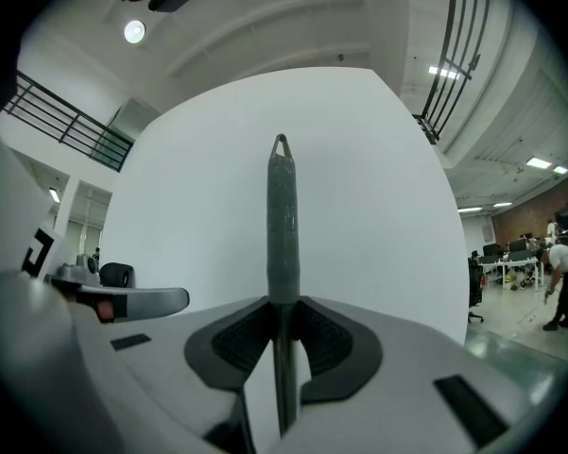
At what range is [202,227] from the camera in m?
0.455

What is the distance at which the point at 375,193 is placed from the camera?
0.292 metres

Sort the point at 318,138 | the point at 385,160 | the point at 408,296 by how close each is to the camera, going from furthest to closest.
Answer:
the point at 318,138 > the point at 385,160 > the point at 408,296

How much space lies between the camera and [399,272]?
240mm

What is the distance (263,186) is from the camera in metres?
0.404

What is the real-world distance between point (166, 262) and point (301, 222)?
0.582m

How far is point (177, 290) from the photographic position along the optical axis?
0.117 m

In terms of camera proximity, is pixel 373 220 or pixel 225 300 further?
pixel 225 300

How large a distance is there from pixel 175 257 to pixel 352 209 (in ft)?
2.077

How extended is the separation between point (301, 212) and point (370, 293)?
0.770 ft

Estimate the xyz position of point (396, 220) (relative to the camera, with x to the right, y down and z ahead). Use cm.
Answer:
(24.7, -1.4, 26.4)

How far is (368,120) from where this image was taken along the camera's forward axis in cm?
33.9

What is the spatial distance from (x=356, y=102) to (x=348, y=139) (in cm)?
20.2

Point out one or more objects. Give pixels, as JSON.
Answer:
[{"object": "grey broom handle", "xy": [283, 218]}]

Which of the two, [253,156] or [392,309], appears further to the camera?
[253,156]

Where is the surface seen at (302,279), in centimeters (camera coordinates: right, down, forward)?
(4.2, 11.8, 30.6)

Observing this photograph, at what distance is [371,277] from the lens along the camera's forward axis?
257mm

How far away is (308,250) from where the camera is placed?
31.7 centimetres
